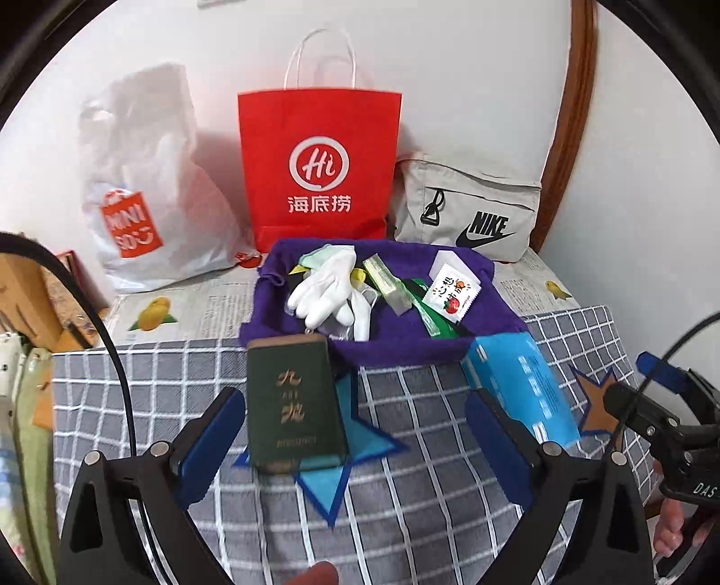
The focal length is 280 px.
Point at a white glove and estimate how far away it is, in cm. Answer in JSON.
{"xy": [323, 293], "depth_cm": 30.8}
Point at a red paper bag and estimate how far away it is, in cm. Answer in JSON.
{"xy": [318, 149], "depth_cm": 33.8}
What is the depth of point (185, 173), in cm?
26.9
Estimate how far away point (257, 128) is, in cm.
30.1
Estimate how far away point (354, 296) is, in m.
0.32
